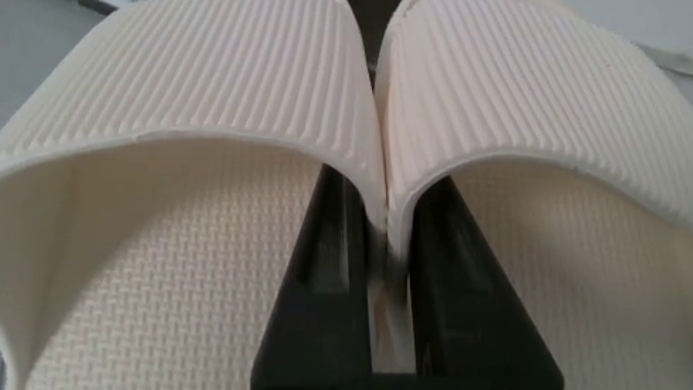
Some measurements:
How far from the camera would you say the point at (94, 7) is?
94.6 cm
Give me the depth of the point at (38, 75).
130.3 cm
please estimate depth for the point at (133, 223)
22.8 cm
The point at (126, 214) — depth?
22.7 cm
